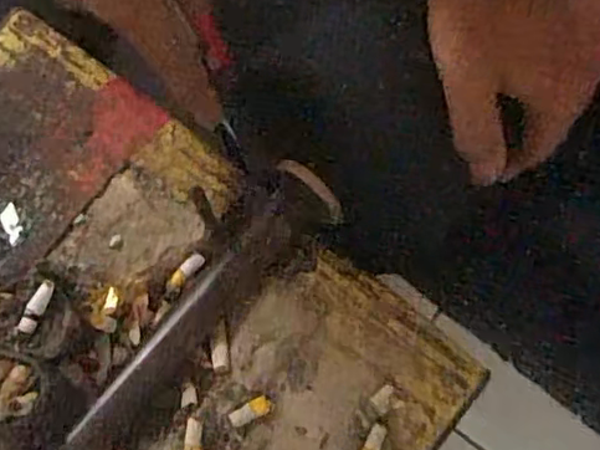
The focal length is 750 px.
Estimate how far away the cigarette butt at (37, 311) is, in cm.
37.1
